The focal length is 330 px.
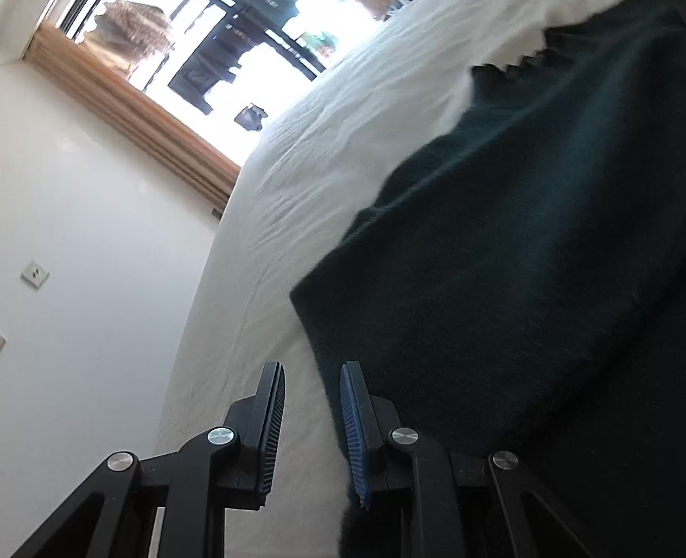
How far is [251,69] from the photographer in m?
2.764

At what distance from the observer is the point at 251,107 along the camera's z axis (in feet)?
9.971

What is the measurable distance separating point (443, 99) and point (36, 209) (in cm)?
150.2

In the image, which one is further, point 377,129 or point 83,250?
point 83,250

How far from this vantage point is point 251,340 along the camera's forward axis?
27.3 centimetres

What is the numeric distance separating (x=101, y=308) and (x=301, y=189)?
106.1 centimetres

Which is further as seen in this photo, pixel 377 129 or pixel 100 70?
pixel 100 70

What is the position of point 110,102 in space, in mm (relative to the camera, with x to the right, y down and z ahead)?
(-1483, -1178, 1578)

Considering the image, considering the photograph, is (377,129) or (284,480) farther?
(377,129)

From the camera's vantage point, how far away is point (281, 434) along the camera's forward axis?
0.184 metres

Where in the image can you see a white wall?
(22,180)

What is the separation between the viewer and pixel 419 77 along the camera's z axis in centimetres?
38.8

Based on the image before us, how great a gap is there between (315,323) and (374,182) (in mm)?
151

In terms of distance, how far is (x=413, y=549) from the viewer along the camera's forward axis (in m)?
0.044

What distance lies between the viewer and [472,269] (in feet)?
0.477

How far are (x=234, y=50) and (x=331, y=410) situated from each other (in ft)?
11.511

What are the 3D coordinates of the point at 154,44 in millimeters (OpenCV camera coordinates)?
(-1524, -1999, 1979)

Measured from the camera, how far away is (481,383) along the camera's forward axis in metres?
0.115
